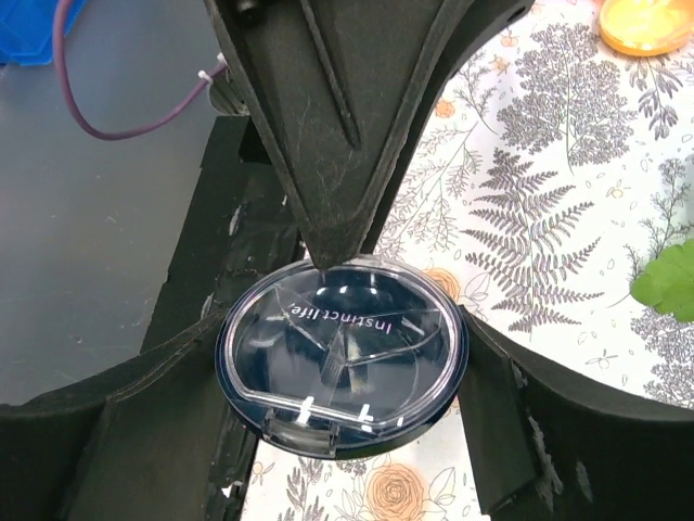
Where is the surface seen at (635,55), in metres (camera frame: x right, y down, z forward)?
(0.247, -0.179, 0.360)

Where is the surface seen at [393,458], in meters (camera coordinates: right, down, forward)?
(0.032, 0.135, 0.297)

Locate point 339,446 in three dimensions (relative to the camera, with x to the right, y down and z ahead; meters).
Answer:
(-0.002, 0.043, 0.101)

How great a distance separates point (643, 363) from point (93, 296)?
0.465 meters

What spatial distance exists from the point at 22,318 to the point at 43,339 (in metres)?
0.041

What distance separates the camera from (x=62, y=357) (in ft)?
1.299

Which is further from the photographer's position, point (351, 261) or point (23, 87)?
point (23, 87)

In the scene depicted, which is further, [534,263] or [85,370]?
[85,370]

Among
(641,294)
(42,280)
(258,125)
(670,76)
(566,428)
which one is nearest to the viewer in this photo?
(566,428)

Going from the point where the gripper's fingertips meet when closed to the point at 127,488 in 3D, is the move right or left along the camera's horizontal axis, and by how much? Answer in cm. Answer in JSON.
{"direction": "left", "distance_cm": 3.7}

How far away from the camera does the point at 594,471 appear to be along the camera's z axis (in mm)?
62

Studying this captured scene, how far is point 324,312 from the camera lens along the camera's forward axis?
0.127 metres

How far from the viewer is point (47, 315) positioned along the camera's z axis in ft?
1.373

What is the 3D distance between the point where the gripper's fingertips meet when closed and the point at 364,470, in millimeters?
195

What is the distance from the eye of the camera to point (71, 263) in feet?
1.425

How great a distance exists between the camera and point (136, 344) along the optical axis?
381 millimetres

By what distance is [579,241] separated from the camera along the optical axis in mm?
318

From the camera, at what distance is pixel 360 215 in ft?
0.393

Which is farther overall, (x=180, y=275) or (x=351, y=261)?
(x=180, y=275)

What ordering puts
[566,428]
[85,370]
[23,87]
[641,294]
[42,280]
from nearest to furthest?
[566,428] → [641,294] → [85,370] → [42,280] → [23,87]

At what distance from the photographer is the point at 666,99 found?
1.116 feet

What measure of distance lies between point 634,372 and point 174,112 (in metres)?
0.492

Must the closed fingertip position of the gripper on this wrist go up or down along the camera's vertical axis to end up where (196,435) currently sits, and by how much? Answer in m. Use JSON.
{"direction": "down", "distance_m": 0.024}

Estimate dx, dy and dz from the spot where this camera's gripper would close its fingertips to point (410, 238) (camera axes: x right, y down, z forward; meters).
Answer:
(0.053, -0.041, 0.203)

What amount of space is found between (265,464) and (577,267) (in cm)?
27.4

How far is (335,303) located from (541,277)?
239 millimetres

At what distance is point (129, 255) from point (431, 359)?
38.5 cm
